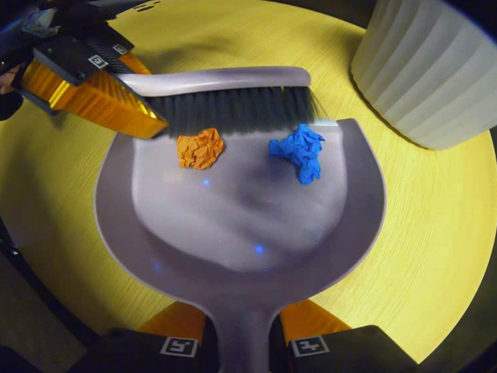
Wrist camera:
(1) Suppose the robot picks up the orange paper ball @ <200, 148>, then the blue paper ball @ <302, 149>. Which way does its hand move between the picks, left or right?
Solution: Right.
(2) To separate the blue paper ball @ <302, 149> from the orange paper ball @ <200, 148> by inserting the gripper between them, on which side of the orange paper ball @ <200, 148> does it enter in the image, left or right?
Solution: Right.
